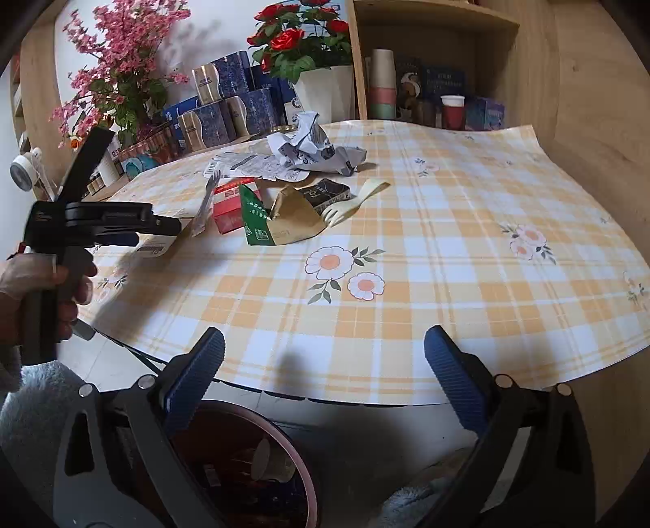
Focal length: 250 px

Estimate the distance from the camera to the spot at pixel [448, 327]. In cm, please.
14.3
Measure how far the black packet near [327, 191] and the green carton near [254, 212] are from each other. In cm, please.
8.7
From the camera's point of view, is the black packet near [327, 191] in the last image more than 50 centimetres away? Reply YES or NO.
NO
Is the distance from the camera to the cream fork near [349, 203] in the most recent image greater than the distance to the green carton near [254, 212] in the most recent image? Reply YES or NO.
YES
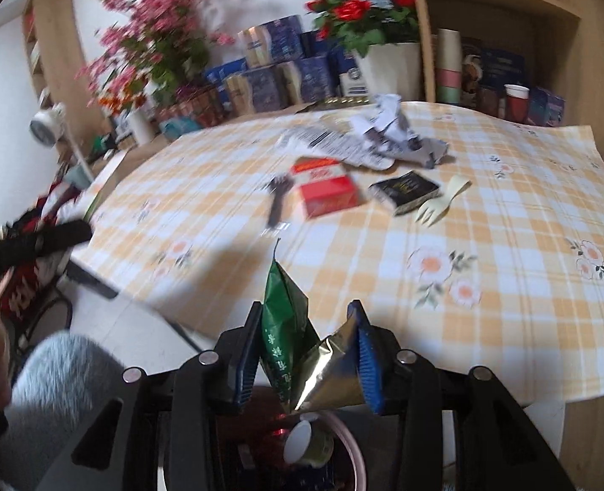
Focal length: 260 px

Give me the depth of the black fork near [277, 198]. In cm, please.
31.4
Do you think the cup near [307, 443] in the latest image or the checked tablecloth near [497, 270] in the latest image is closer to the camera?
checked tablecloth
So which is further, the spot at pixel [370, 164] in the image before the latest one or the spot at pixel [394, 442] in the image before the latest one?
spot at pixel [394, 442] in the image before the latest one
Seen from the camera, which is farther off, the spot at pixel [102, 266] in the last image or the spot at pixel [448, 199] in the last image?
spot at pixel [102, 266] in the last image
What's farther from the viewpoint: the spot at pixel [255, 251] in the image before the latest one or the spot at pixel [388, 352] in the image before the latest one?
spot at pixel [255, 251] in the image before the latest one
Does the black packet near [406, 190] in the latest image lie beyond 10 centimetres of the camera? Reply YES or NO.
YES
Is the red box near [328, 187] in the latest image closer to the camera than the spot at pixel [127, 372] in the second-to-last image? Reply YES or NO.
YES
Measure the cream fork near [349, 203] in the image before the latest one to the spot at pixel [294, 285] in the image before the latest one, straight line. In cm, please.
11.7
